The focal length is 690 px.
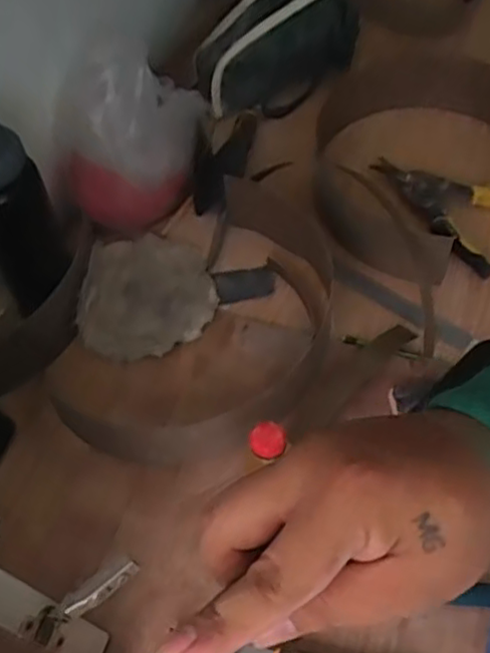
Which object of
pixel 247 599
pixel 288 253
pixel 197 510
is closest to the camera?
pixel 247 599

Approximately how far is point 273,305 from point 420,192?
270 millimetres

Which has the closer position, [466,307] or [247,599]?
[247,599]

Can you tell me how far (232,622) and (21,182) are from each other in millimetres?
613

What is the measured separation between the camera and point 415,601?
233 mm

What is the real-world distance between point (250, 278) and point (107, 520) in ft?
1.185

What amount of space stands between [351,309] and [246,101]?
373 millimetres

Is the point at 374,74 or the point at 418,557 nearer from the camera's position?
the point at 418,557

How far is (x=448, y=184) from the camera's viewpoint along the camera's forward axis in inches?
38.03

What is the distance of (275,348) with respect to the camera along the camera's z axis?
850mm

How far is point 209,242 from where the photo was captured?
941 mm

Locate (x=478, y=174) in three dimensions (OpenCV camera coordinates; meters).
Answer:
(0.350, -0.223, 1.077)

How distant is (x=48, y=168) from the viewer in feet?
2.977

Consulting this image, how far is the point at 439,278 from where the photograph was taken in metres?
0.861

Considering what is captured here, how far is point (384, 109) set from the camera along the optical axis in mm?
1087

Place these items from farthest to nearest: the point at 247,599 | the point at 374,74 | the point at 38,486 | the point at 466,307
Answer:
1. the point at 374,74
2. the point at 466,307
3. the point at 38,486
4. the point at 247,599

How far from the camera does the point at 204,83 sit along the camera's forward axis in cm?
110.5

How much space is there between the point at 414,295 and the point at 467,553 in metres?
0.666

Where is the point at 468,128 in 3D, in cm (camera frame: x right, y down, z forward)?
(32.3, -27.8, 104.8)

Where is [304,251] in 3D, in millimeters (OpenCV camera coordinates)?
(79, -95, 938)

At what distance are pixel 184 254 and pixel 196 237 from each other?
3.3 centimetres

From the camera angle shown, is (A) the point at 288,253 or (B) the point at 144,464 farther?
(A) the point at 288,253

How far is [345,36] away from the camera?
1.072m
